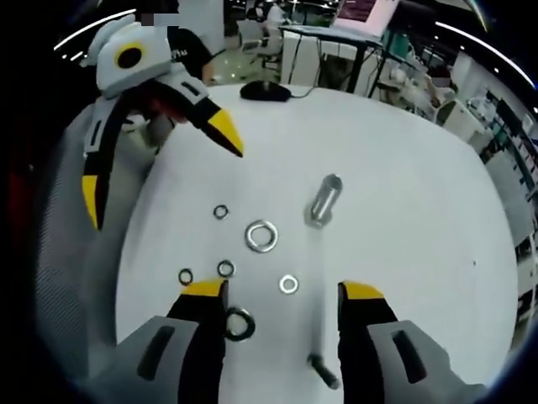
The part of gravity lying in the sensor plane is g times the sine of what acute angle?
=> 31 degrees
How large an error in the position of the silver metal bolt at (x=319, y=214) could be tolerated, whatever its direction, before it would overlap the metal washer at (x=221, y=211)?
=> 88 mm
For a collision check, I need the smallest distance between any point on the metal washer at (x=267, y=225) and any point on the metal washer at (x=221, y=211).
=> 29 mm
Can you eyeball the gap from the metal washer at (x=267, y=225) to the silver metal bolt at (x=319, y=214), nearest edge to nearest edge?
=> 34 mm
